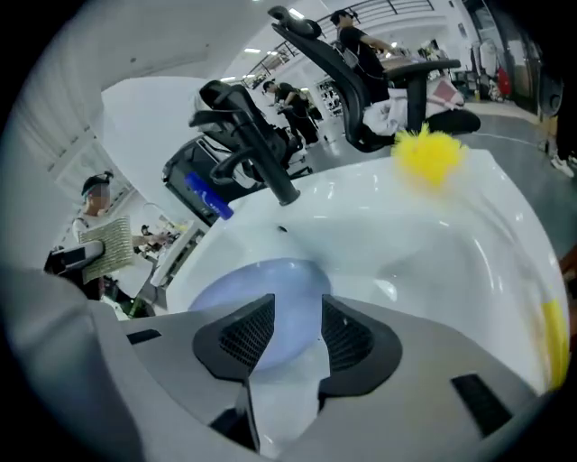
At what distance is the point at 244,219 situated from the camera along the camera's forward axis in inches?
13.05

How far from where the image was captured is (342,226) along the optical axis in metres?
0.18

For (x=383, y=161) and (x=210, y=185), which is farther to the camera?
(x=210, y=185)

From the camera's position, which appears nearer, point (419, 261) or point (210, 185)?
point (419, 261)

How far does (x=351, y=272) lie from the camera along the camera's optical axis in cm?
21.2

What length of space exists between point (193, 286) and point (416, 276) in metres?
0.48

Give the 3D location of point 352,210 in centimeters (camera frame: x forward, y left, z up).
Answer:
(16.6, -7.4, 2.4)

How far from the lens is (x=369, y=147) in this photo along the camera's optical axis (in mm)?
521

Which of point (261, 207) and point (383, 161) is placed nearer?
point (383, 161)

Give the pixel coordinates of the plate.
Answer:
(256, 280)

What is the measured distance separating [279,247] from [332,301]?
21.5 centimetres

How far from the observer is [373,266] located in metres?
0.18

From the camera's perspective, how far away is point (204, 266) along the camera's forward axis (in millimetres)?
348

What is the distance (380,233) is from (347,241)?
0.163 feet

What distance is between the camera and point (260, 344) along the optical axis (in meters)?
0.09

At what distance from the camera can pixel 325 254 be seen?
0.23 m

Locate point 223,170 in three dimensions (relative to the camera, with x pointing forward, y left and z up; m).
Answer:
(0.148, 0.088, 0.073)

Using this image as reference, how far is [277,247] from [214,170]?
0.659 feet
